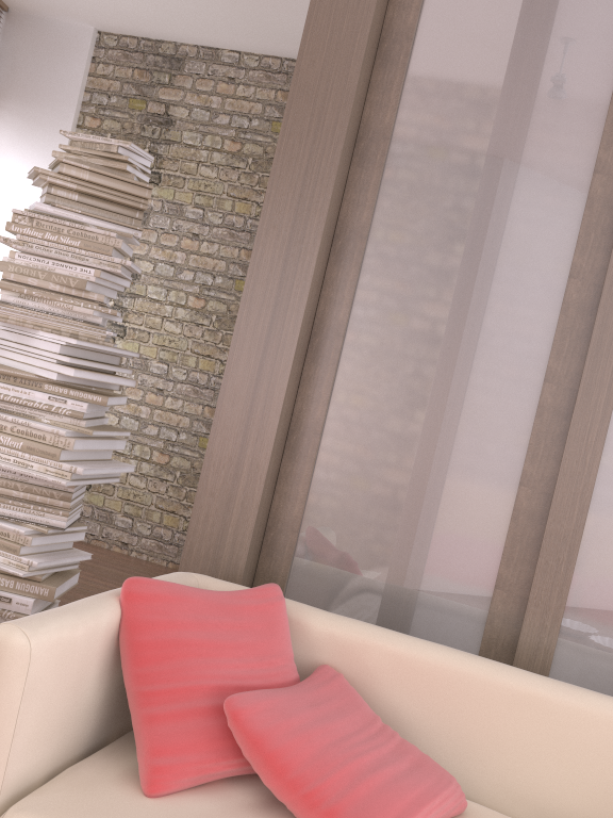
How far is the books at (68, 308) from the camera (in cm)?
371.9
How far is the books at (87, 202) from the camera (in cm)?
373.4
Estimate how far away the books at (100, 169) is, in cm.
371.0
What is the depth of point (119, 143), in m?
3.696
